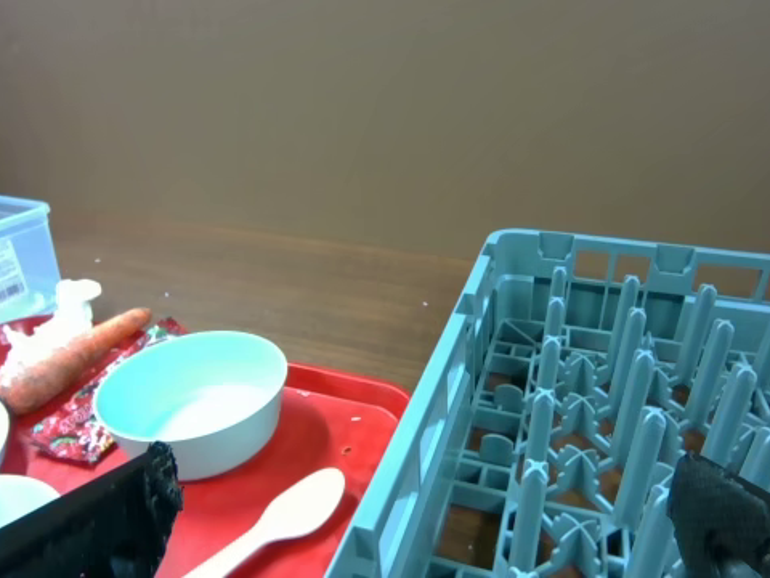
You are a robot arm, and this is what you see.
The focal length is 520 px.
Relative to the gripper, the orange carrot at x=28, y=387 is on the left.
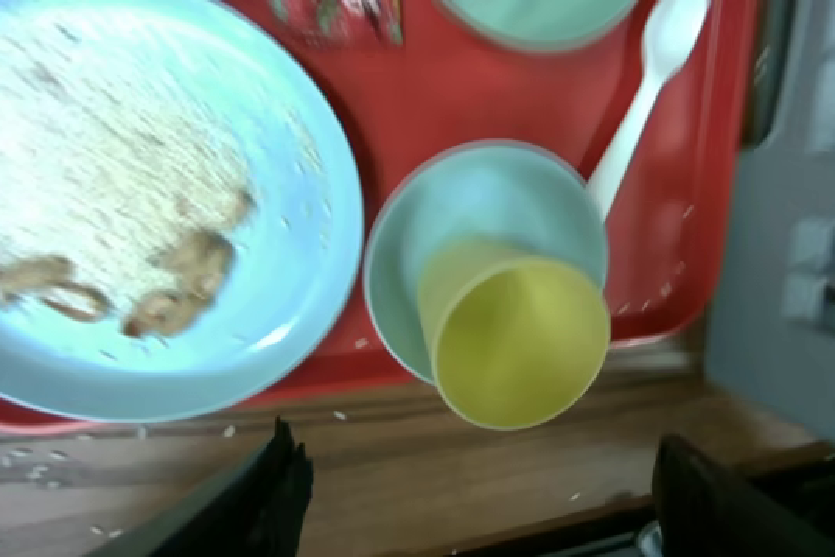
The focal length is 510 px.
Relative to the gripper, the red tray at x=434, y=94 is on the left.
